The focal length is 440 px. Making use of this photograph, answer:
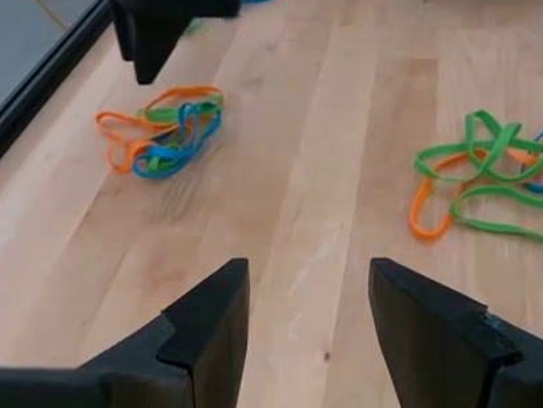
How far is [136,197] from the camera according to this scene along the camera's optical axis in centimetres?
31.2

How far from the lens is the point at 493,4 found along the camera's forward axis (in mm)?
388

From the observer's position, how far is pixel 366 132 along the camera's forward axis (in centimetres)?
31.5

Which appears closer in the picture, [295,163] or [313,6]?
[295,163]

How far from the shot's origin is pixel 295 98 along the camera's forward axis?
1.153 ft

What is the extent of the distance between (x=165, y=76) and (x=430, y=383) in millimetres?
380

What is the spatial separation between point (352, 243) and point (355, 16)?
0.829 feet

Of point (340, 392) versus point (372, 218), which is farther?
point (372, 218)

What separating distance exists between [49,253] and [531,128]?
336 mm

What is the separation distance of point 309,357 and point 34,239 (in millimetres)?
210

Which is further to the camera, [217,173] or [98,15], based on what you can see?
[98,15]

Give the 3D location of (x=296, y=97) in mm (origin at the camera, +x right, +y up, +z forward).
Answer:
(20, 86, 352)

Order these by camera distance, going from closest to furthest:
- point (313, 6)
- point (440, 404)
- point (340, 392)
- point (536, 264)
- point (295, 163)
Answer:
point (440, 404)
point (340, 392)
point (536, 264)
point (295, 163)
point (313, 6)

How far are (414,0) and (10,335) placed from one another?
1.402ft

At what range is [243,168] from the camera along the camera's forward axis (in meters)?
0.31

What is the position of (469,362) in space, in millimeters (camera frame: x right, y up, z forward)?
(29, -23, 64)

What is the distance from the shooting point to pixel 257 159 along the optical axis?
1.036ft

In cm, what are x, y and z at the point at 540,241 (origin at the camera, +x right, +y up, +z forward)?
(15.0, -2.1, 24.1)

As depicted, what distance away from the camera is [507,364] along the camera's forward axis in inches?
2.33

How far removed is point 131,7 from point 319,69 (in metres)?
0.18

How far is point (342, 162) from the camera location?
301 millimetres

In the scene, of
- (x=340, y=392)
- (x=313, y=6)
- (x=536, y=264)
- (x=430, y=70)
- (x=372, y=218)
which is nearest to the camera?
(x=340, y=392)

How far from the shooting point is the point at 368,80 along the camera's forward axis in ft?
1.15
